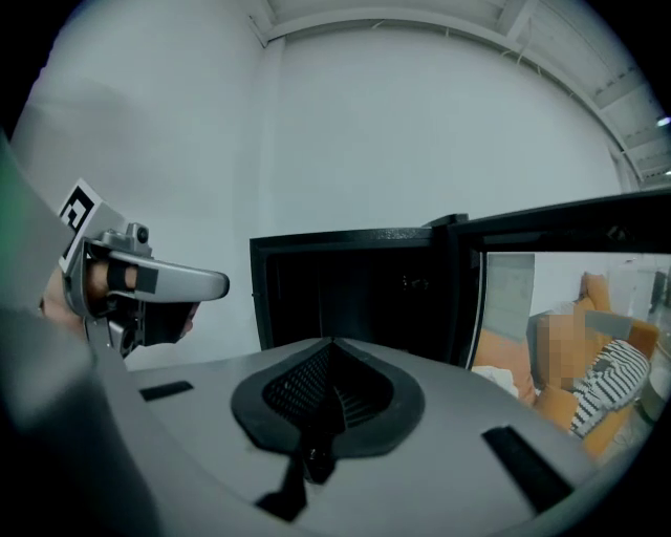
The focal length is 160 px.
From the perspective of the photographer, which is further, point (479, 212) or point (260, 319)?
point (479, 212)

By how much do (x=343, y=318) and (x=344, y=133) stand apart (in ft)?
2.46

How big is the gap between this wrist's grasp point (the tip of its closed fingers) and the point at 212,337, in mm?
632

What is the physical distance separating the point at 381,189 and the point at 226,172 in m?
0.68

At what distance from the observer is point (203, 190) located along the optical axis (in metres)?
0.47

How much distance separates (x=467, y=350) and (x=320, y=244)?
28.7 centimetres

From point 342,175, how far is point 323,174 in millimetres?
77

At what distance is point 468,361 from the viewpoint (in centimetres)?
17.5

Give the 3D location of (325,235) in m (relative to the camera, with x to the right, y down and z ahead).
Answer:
(-0.017, -0.048, 0.262)

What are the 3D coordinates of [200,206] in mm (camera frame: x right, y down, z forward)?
(-508, -219, 468)

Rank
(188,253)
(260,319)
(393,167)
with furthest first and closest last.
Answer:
(393,167) → (188,253) → (260,319)

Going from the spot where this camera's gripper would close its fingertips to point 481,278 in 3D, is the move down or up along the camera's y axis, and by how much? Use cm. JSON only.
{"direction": "up", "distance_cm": 3.4}

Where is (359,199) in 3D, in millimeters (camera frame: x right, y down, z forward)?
(89, -247, 578)

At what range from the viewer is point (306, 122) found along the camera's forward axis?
582mm

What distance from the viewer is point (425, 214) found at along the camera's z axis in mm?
544

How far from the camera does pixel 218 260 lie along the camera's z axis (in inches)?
22.12

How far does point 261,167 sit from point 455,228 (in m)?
0.74

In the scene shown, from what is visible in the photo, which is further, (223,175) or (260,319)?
(223,175)

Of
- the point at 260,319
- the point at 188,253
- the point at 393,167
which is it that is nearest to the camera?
the point at 260,319

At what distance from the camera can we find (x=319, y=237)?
0.26 m

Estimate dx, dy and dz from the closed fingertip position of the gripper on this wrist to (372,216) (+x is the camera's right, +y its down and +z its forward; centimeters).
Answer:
(14.6, -23.3, 47.0)

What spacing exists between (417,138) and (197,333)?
1134 mm

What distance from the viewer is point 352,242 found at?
0.839 ft

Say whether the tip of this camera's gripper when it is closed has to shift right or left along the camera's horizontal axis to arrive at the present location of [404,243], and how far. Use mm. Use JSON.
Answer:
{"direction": "right", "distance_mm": 118}

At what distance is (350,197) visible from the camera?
58.2 cm

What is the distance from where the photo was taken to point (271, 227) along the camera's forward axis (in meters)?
0.63
